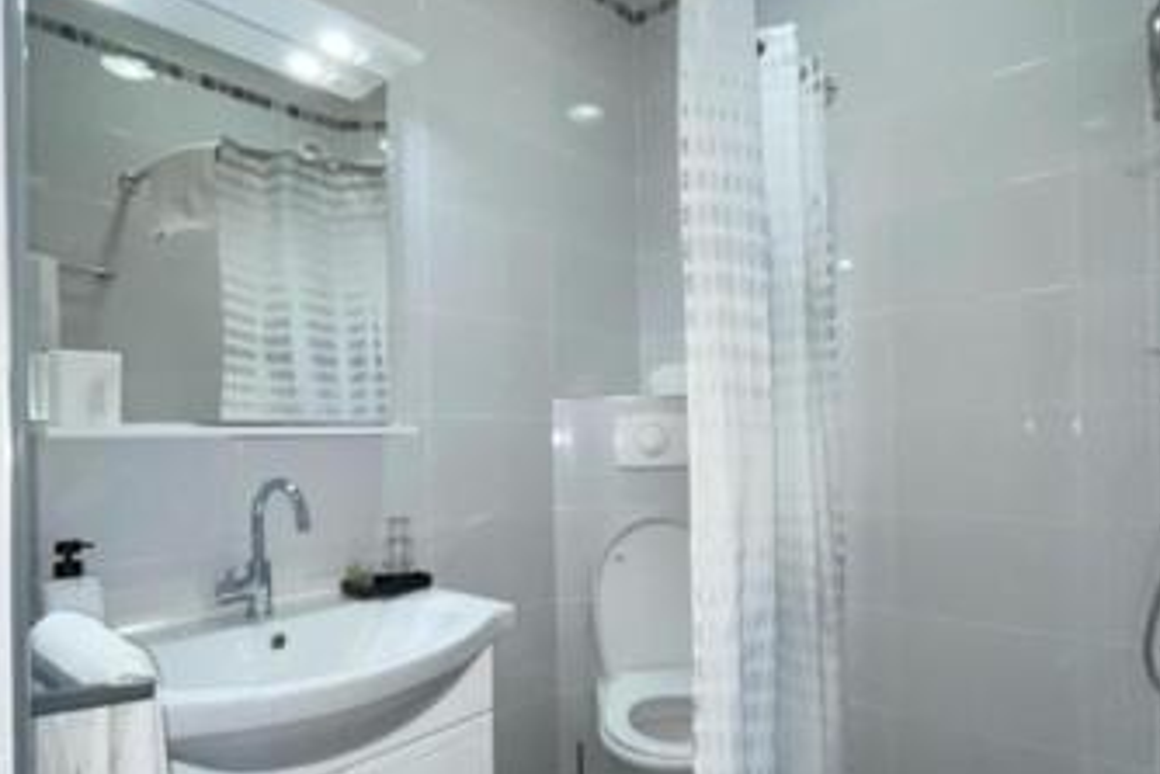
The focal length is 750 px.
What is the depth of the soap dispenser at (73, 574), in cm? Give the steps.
Edges: (74, 537), (74, 612)
Physical size: about 11.0 cm
Size in the image = 612 - 537 = 75 px
Distance from the camera = focal length * physical size / size in the image = 750 * 11.0 / 75 = 110.0 cm
